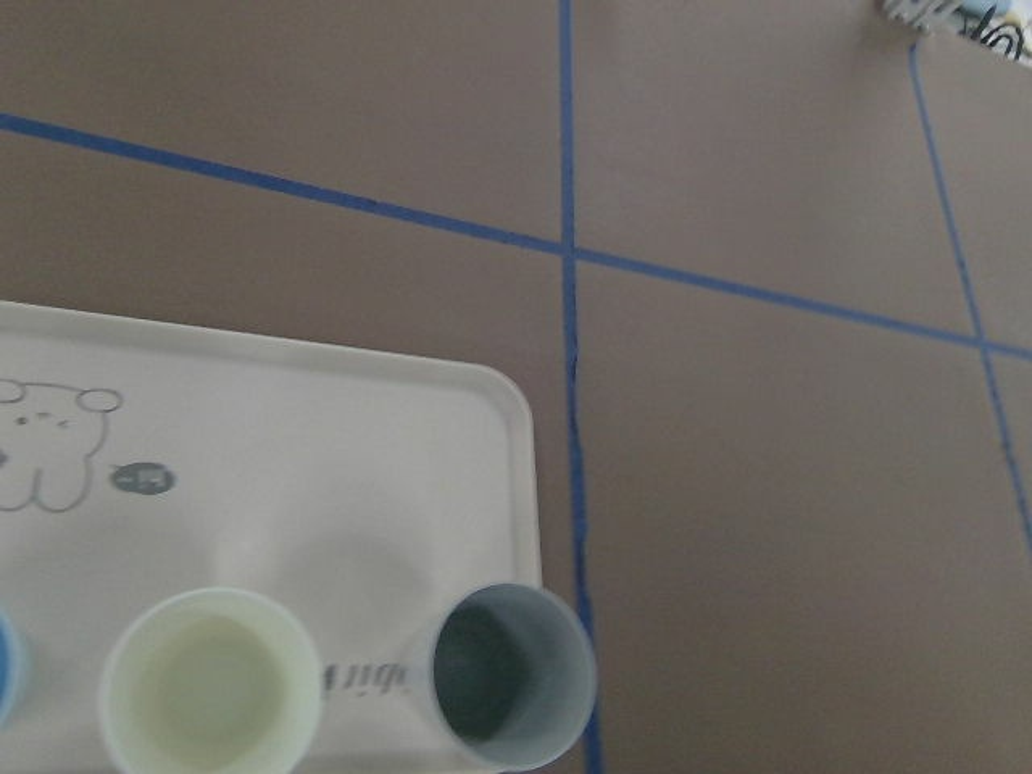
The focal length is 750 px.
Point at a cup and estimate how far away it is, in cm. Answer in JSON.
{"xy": [210, 684], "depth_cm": 34.4}
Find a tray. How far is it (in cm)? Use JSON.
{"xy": [352, 484], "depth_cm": 40.4}
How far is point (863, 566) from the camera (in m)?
0.519
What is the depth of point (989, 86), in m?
0.811
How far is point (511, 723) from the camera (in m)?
0.381
